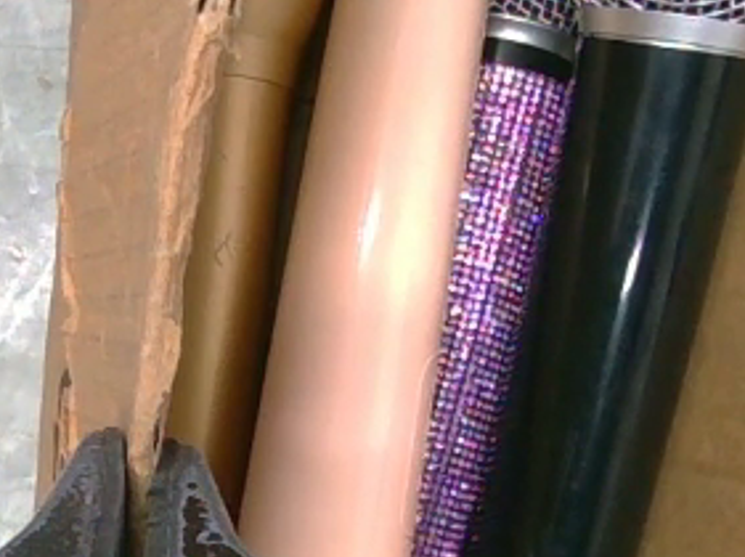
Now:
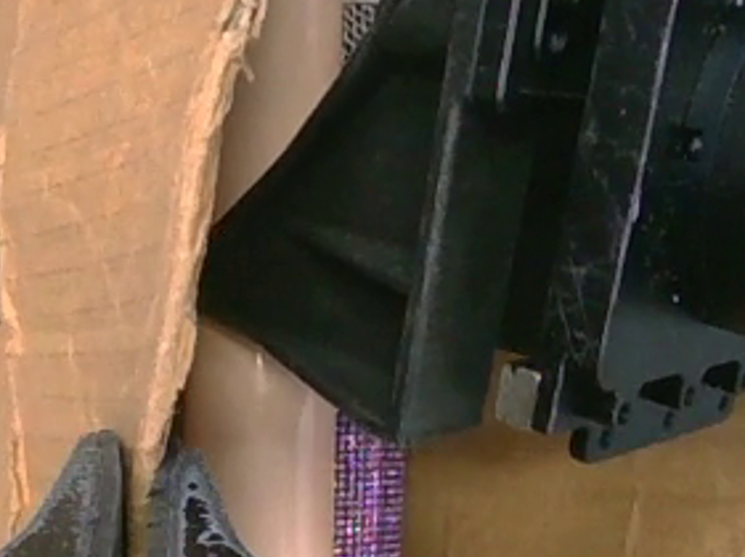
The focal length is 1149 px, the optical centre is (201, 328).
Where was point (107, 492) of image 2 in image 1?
on the gripper
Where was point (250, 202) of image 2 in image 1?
moved
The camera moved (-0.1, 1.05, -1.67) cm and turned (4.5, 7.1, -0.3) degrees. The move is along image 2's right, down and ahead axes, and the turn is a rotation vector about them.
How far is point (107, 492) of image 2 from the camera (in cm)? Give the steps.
In image 1: it moves with the camera, so can't triangulate
Depth by eye ≈ 11.7 cm
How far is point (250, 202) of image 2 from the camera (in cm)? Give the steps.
In image 1: it moved, so can't triangulate
Depth by eye ≈ 18.3 cm
